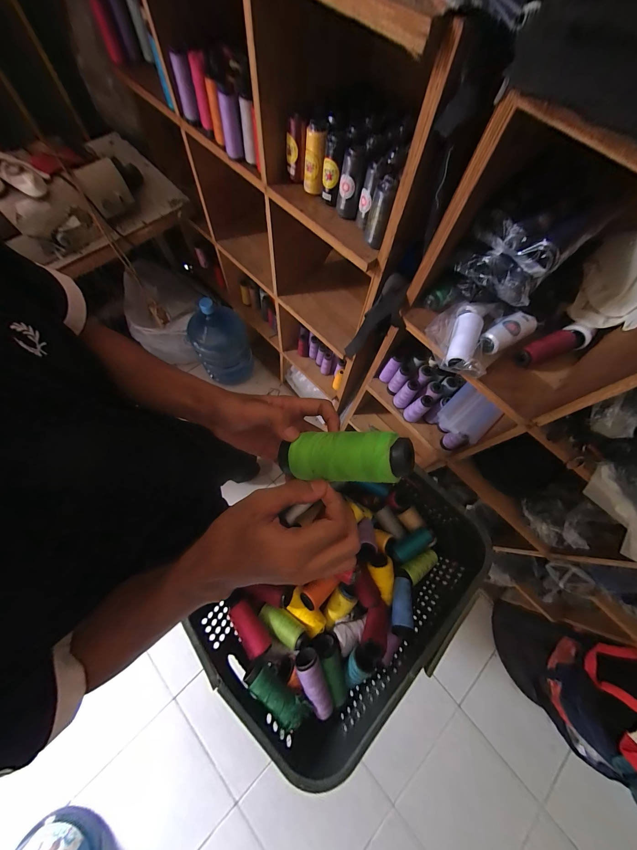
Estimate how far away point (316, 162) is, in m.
0.544
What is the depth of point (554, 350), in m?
0.514
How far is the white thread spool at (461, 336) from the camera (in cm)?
51.4
